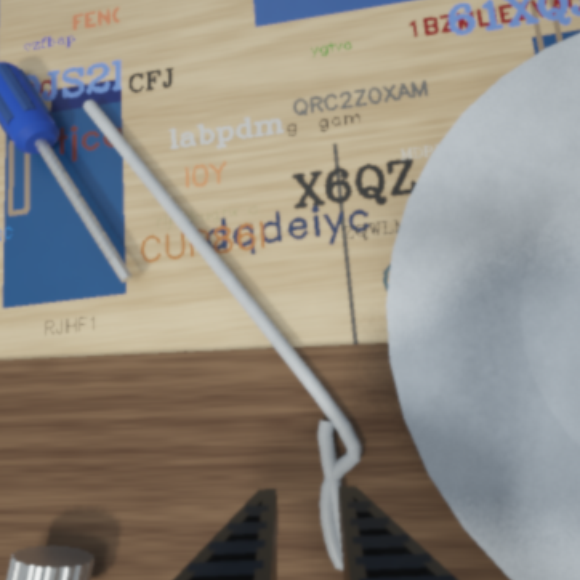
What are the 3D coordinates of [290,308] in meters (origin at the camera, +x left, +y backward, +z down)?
(0.000, -0.238, 0.008)

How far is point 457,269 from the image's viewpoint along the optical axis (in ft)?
0.71

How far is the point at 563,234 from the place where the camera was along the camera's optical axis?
22.0cm

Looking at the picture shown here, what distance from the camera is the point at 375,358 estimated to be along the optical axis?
22.5 cm

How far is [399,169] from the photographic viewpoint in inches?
9.57

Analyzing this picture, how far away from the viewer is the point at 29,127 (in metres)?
0.25

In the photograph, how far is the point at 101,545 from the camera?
22.8 centimetres

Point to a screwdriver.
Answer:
(37, 138)

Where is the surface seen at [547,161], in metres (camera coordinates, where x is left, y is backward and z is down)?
(-0.100, -0.221, -0.050)

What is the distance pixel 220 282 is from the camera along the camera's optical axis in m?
0.24

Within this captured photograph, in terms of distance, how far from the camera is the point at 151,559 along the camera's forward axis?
0.732 ft
